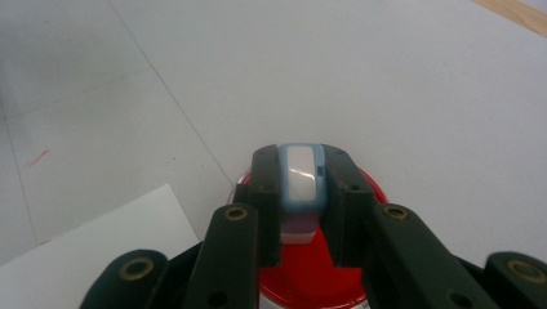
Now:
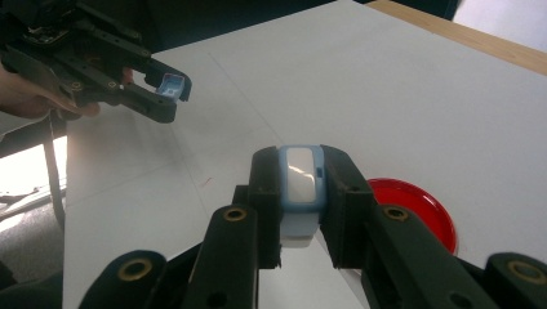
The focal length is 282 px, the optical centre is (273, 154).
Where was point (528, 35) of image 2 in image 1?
out of view
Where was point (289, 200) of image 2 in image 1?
moved
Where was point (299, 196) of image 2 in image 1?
moved
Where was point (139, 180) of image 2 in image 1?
out of view
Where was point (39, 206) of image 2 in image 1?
out of view
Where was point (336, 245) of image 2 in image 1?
on the gripper
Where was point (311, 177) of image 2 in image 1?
moved
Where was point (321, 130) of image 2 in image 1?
[227, 77]
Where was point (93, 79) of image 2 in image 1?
moved
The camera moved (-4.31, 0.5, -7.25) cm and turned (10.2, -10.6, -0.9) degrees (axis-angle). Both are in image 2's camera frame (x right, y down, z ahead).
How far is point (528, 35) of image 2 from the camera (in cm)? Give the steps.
Same point in image 1: out of view, so can't triangulate
Depth by eye ≈ 128.1 cm
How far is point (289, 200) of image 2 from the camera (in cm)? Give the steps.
Same point in image 1: it moved, so can't triangulate
Depth by eye ≈ 8.4 cm
